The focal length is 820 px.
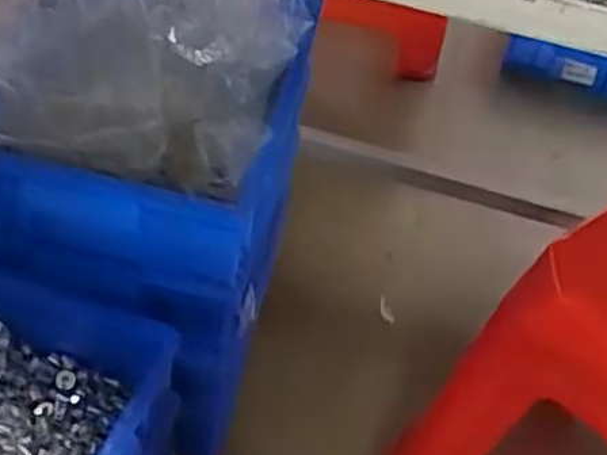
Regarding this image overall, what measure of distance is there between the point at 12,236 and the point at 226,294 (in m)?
0.204

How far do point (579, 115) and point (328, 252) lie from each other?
665mm

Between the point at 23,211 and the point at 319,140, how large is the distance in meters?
0.500

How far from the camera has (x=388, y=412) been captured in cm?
123.3

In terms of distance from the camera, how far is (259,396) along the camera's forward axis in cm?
130.2

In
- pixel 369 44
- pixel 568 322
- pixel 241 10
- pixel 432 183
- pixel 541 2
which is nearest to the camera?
pixel 541 2

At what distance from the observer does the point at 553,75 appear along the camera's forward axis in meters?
1.549

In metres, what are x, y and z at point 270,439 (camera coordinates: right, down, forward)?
(-0.053, 0.334, 1.303)

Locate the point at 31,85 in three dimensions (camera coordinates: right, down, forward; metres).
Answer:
(-0.250, -0.130, 0.737)

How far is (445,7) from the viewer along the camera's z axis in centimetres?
33.4

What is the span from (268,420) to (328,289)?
0.796 feet

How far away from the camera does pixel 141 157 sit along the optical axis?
2.358 ft

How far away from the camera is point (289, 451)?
1301mm

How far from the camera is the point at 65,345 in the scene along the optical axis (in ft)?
2.429

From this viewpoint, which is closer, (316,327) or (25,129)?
(25,129)

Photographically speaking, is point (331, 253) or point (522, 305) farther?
point (331, 253)

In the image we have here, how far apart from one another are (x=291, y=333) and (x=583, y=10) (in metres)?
0.988

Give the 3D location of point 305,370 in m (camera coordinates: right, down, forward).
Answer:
(0.003, 0.220, 1.271)

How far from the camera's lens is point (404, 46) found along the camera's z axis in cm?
140.0

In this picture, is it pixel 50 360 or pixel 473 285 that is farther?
pixel 473 285

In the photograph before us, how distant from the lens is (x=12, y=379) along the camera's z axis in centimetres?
71.3

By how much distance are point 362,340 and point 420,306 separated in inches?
4.33

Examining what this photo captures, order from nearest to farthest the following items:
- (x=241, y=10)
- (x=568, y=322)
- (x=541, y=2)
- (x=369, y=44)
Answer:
(x=541, y=2) → (x=568, y=322) → (x=241, y=10) → (x=369, y=44)
